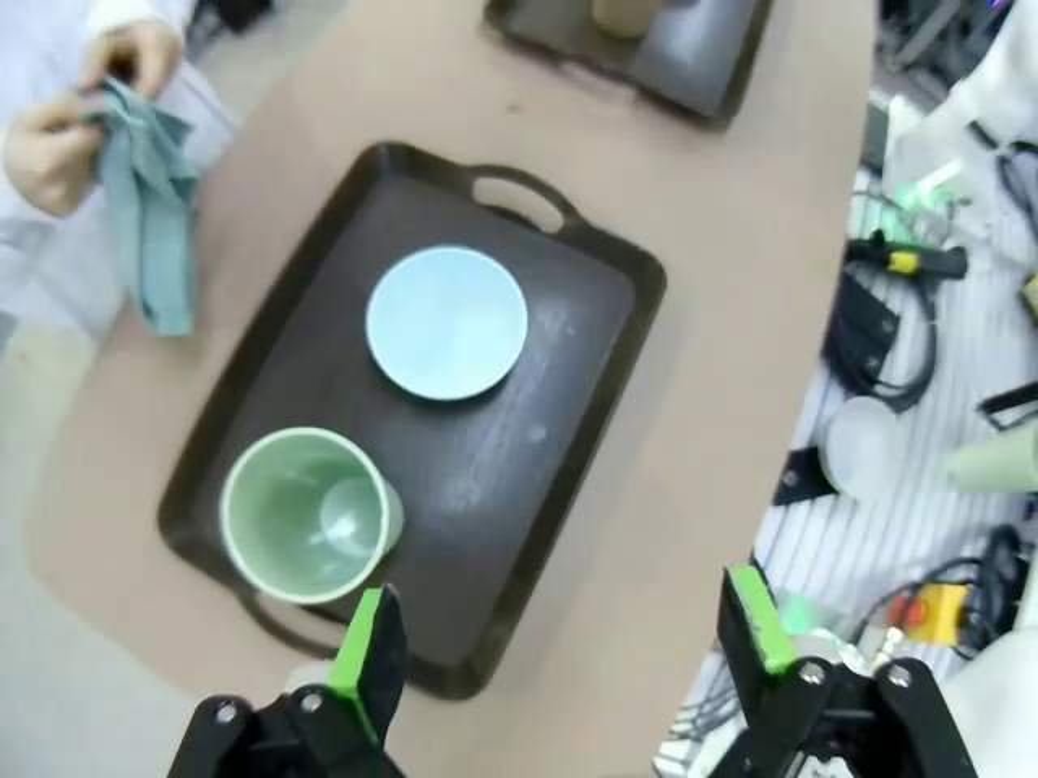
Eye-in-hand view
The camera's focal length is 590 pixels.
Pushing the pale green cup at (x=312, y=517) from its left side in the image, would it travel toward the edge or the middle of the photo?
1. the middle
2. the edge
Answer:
1
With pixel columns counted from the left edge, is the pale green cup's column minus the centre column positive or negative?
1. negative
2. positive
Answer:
1
